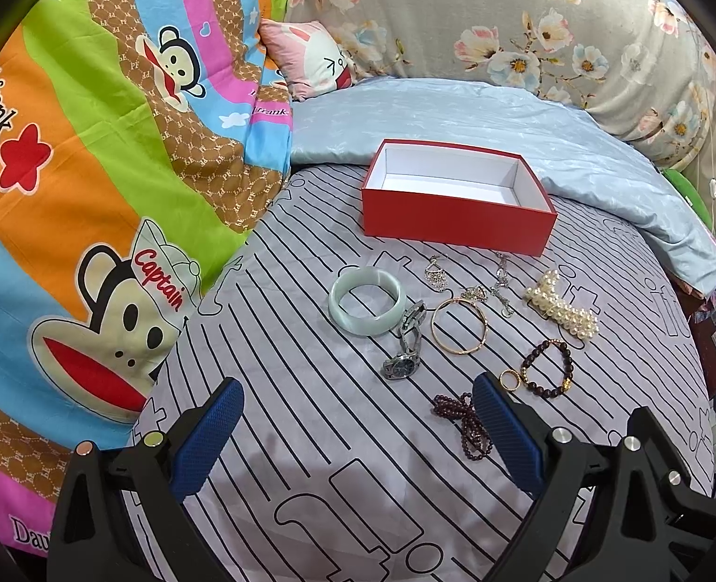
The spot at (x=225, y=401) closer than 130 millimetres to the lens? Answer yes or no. yes
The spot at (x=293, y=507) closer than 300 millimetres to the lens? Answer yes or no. yes
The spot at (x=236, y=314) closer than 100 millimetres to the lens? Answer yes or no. no
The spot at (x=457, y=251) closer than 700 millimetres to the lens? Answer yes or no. yes
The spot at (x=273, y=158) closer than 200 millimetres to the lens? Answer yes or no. no
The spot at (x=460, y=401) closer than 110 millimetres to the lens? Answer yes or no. no
